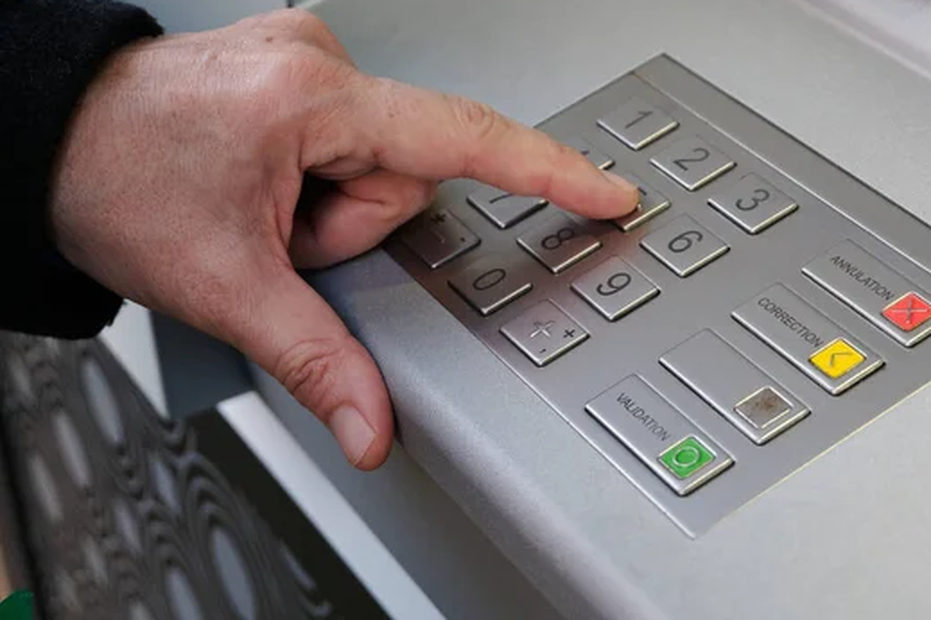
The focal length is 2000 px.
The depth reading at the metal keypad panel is 17.5 inches.
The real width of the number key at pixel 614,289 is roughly 0.6 inches.
